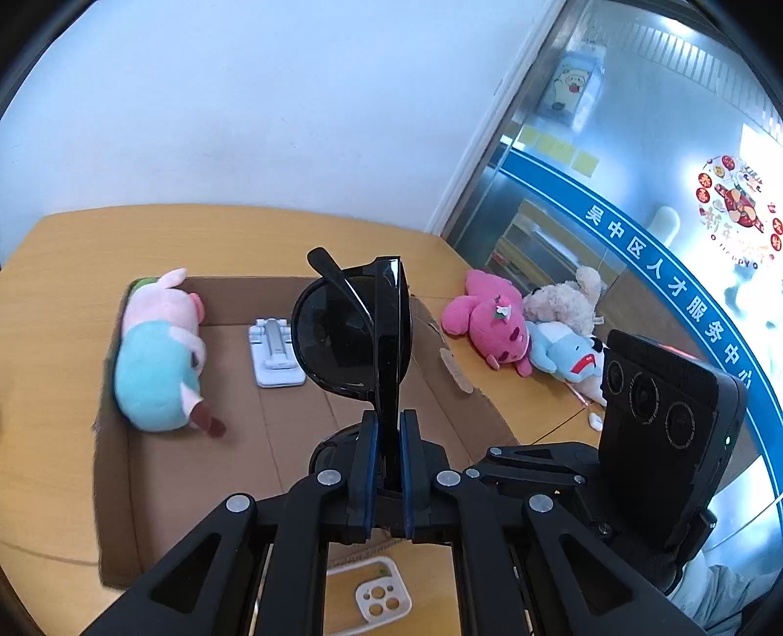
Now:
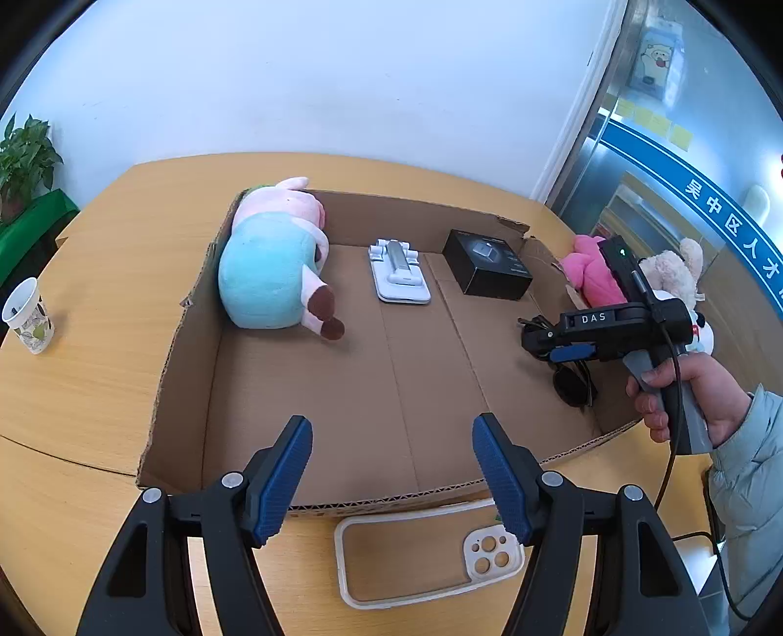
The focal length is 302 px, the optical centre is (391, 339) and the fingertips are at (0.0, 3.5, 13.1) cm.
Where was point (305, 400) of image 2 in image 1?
[203, 493]
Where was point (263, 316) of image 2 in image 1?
[157, 424]
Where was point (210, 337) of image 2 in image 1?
[119, 446]
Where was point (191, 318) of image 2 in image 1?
[102, 440]
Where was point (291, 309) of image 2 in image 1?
[178, 419]
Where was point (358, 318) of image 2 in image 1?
[240, 408]
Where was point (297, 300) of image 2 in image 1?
[181, 411]
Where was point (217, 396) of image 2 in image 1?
[135, 494]
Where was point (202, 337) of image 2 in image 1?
[114, 449]
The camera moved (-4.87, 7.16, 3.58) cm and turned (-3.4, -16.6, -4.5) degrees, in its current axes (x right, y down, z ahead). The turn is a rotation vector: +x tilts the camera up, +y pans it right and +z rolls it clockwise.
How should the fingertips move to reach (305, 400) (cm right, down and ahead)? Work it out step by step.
In image 1: (203, 493)
Lens distortion: too large to triangulate
Estimated depth ≈ 24.3 cm
Right of the camera ≈ -7.3 cm
Down from the camera ≈ 5.2 cm
From the fingertips = (right, down, depth) − fingertips = (-7.3, 5.2, 24.3) − (0.0, 3.5, 13.1) = (-7.3, 1.7, 11.2) cm
Is that point where the fingertips would close? no
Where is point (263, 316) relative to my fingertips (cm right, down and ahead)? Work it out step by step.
In image 1: (157, 424)
Lens distortion: too large to triangulate
Estimated depth ≈ 23.9 cm
Right of the camera ≈ -10.9 cm
Down from the camera ≈ -1.9 cm
From the fingertips = (right, down, depth) − fingertips = (-10.9, -1.9, 23.9) − (0.0, 3.5, 13.1) = (-10.9, -5.4, 10.8) cm
Is that point where the fingertips would close? no
